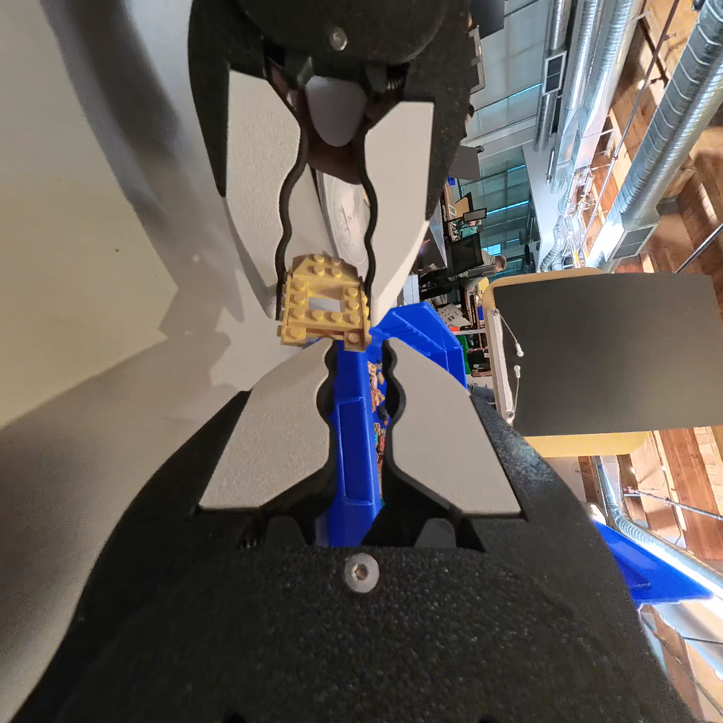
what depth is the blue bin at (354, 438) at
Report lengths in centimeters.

Around 22.9 centimeters.

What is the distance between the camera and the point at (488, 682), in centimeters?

Around 4.0 centimeters.

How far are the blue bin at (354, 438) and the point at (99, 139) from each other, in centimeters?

Around 21.1 centimeters.

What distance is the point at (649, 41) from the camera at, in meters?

Around 3.605 meters.

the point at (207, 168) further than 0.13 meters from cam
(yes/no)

Yes.

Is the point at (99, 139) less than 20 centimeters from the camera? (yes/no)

Yes.

